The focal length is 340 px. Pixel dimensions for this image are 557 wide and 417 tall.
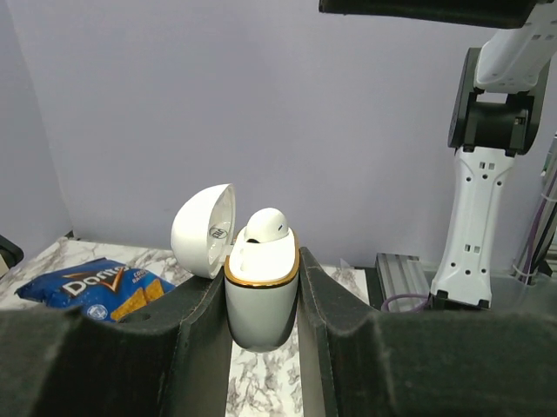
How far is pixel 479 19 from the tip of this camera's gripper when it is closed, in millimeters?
141

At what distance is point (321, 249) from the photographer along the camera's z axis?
0.774 m

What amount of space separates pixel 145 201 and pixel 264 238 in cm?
72.7

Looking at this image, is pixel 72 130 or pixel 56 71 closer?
pixel 56 71

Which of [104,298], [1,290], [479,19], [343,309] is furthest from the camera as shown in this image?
[1,290]

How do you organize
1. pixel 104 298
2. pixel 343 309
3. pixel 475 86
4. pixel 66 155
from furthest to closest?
pixel 66 155, pixel 104 298, pixel 475 86, pixel 343 309

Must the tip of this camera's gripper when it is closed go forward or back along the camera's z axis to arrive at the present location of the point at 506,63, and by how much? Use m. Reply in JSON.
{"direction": "forward", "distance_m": 0.200}

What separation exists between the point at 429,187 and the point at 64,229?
0.838 m

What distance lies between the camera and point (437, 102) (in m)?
0.608

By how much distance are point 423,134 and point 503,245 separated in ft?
0.985

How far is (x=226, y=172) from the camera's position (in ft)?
2.361

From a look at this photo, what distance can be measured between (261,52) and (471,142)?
0.391 metres

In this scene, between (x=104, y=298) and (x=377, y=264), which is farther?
(x=377, y=264)

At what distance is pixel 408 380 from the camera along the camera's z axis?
0.030 meters

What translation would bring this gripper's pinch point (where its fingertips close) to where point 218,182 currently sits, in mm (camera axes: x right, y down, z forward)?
(-127, -83, 583)

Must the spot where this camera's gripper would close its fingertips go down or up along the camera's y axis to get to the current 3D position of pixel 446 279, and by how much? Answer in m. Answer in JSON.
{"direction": "down", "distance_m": 0.064}

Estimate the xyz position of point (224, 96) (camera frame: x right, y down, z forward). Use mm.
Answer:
(-107, -222, 651)

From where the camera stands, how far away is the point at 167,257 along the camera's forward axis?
29.23 inches

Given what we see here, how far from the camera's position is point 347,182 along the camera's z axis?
2.283 ft

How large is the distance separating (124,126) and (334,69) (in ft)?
1.444

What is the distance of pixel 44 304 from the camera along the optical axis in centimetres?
55.1

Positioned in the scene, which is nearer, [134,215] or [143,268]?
[143,268]

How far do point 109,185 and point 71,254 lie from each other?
17.1 centimetres

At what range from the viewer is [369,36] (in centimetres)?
57.5

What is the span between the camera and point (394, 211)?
2.339 feet

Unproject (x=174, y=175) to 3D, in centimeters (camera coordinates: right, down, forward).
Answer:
(-23.1, -8.2, 73.8)

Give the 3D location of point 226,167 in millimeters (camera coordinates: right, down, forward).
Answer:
(-113, -95, 715)
